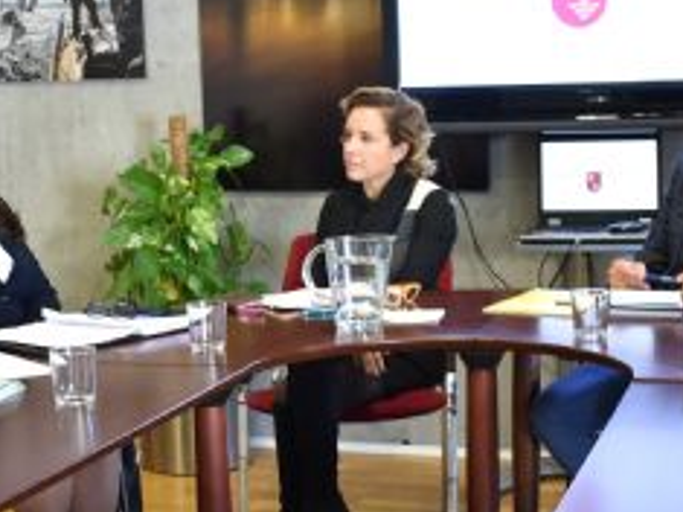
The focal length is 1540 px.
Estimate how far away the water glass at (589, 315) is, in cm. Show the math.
Edge pixels: (590, 287), (590, 342)
Physical size ≈ 10.6 cm
Size in the image = 342 - 287 = 55 px
Depth = focal length · physical size / size in the image = 1540 · 10.6 / 55 = 296.8 cm
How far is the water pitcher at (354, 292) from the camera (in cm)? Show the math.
Edge pixels: (358, 236), (358, 338)
Physical size ≈ 21.6 cm
Size in the image = 338 - 236 = 102 px
Depth = focal length · physical size / size in the image = 1540 · 21.6 / 102 = 326.1 cm
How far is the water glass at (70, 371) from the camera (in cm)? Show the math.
Edge pixels: (73, 345), (73, 406)
Physical size ≈ 10.0 cm
Size in the image = 406 - 345 = 61 px
Depth = focal length · physical size / size in the image = 1540 · 10.0 / 61 = 252.5 cm
